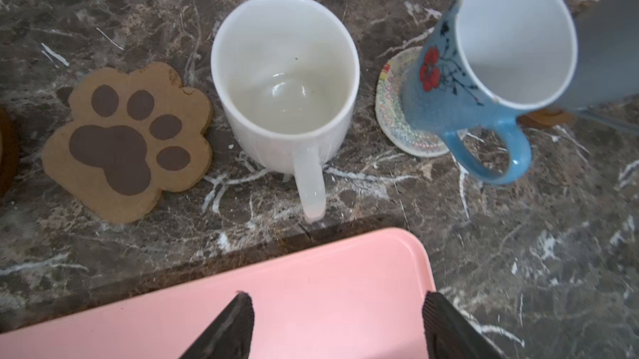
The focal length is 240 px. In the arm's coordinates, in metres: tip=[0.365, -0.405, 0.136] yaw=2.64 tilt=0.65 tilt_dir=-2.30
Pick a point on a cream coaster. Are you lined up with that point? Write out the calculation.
Cream coaster: pixel (389, 107)
Spot straight below the gripper: (311, 260)
Offset right in the picture ≈ 0.073 m
Offset up in the picture ≈ 0.133 m
Picture right, in the arm's axes = (cos(yaw), sin(yaw)) = (cos(2.64), sin(2.64)) = (-0.877, 0.481)
Picture up, in the arm's axes = (-sin(yaw), cos(yaw)) = (-0.481, -0.877)
Move = offset right × picture right + offset up × picture up = 0.073 × (-0.877, 0.481) + 0.133 × (-0.481, -0.877) = (-0.128, -0.082) m
New position = tip + move = (0.365, -0.405) + (-0.128, -0.082) = (0.237, -0.487) m
Distance to move = √((-0.128)² + (-0.082)²) = 0.152 m
Lined up (within 0.02 m)? 0.152 ≥ 0.02, so no
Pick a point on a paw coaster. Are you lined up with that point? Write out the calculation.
Paw coaster: pixel (125, 140)
Spot straight below the gripper: (311, 260)
Offset right in the picture ≈ -0.152 m
Offset up in the picture ≈ 0.091 m
Picture right, in the arm's axes = (cos(yaw), sin(yaw)) = (cos(2.64), sin(2.64)) = (-0.877, 0.481)
Picture up, in the arm's axes = (-sin(yaw), cos(yaw)) = (-0.481, -0.877)
Move = offset right × picture right + offset up × picture up = -0.152 × (-0.877, 0.481) + 0.091 × (-0.481, -0.877) = (0.090, -0.153) m
New position = tip + move = (0.365, -0.405) + (0.090, -0.153) = (0.455, -0.558) m
Distance to move = √(0.090² + (-0.153)²) = 0.178 m
Lined up (within 0.02 m)? 0.178 ≥ 0.02, so no
